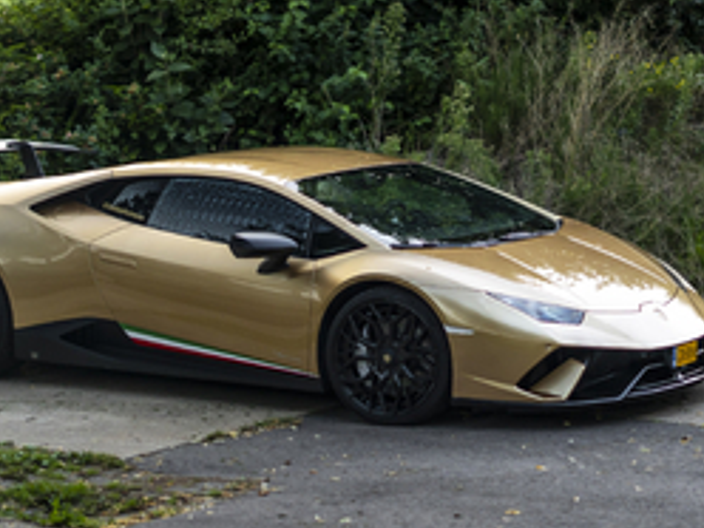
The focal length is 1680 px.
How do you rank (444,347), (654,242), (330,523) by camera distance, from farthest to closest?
(654,242) > (444,347) > (330,523)

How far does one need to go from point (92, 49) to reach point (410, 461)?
7886mm

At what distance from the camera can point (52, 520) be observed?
22.3 ft

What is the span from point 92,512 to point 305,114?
7587 millimetres

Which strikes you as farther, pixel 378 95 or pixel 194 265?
pixel 378 95

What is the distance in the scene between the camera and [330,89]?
1412 cm

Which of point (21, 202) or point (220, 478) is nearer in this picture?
point (220, 478)

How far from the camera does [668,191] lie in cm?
1259

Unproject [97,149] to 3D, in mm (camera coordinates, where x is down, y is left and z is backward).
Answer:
(-931, 2056, -13654)

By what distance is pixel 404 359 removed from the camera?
8.50 metres

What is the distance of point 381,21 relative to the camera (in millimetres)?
14521

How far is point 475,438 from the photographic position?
8.19 meters

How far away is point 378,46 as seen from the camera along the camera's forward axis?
14.2 meters

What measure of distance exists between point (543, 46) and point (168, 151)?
10.8 ft

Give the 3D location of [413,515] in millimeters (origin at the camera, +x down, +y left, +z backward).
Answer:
(1020, -248, -6790)

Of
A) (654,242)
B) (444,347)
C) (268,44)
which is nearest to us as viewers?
(444,347)

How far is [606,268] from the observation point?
29.3 feet

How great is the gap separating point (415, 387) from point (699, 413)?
4.87ft

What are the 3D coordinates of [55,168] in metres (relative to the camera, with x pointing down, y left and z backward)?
(-0.78, 2.42, -13.76)

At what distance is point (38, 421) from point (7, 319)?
114cm

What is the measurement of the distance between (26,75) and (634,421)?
758 centimetres

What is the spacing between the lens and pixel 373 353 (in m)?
8.58

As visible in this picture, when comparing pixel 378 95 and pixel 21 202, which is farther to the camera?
pixel 378 95
